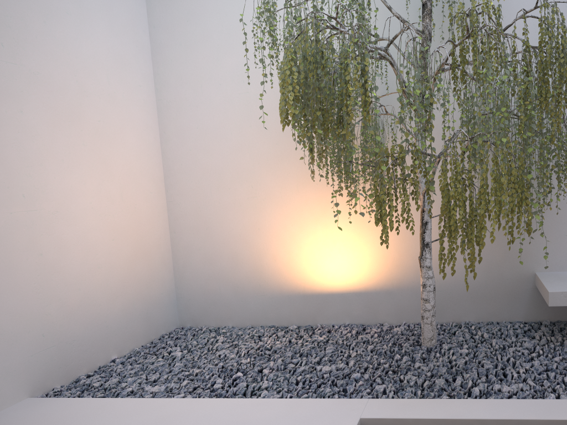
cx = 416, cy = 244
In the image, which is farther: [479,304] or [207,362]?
[479,304]

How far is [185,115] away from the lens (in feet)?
13.2

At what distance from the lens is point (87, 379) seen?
315cm

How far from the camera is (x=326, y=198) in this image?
396 cm

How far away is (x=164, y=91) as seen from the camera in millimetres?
4012

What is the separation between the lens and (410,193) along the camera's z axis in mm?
2483

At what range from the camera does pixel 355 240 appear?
3.98 metres

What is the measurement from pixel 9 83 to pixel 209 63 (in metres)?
1.47

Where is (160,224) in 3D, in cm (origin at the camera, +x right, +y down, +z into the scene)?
(-222, -17, 406)

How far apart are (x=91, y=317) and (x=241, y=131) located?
5.92ft

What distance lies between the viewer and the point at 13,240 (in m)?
2.75

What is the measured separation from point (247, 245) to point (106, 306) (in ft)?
3.71

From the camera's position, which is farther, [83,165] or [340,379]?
[83,165]

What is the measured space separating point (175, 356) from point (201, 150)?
175 cm

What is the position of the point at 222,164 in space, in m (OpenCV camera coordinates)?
(-1.68, -0.69, 4.03)

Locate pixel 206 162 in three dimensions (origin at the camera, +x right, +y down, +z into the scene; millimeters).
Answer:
(-1825, -705, 4048)

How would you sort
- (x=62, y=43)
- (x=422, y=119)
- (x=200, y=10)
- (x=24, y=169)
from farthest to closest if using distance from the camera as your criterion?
(x=200, y=10), (x=62, y=43), (x=24, y=169), (x=422, y=119)

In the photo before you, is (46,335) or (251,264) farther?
(251,264)

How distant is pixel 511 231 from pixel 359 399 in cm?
122

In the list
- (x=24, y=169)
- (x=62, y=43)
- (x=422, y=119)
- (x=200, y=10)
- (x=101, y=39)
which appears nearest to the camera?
(x=422, y=119)

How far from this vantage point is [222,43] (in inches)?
153

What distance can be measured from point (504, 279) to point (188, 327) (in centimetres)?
284

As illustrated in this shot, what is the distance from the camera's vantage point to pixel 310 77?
2.25 metres
